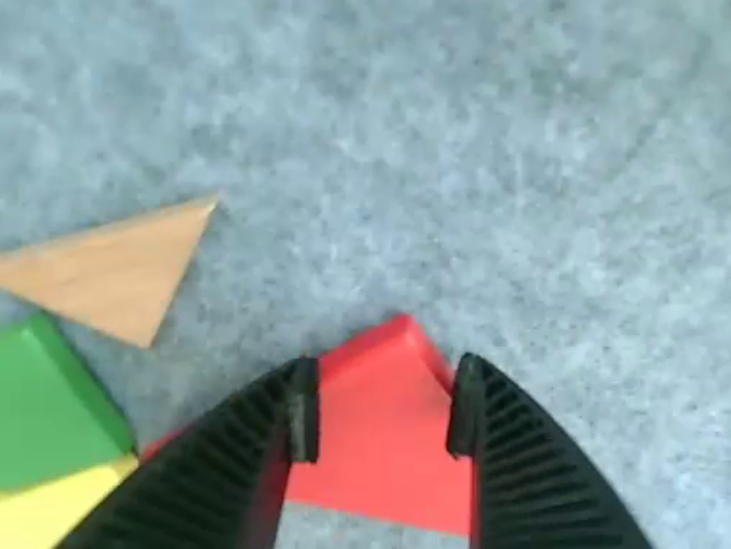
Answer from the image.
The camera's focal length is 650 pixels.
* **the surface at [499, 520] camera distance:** 0.087 m.
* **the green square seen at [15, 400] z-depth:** 0.133 m.
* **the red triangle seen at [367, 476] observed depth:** 0.135 m.
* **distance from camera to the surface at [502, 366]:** 0.133 m.
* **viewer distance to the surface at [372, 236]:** 0.121 m.
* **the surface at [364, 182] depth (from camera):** 0.115 m.
